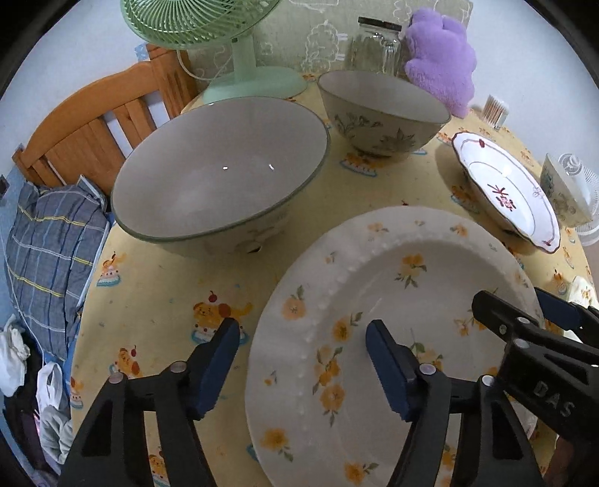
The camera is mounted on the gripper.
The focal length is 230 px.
- closer: the big floral plate at (392, 299) or the large grey ceramic bowl at (220, 168): the big floral plate
- pixel (179, 306) camera depth: 5.3 inches
- pixel (148, 319) z distance from camera: 5.1 inches
- depth reading for pixel (492, 184): 7.6 inches
- viewer distance to pixel (163, 288): 5.5 inches
- estimated depth of pixel (120, 256): 5.9 inches
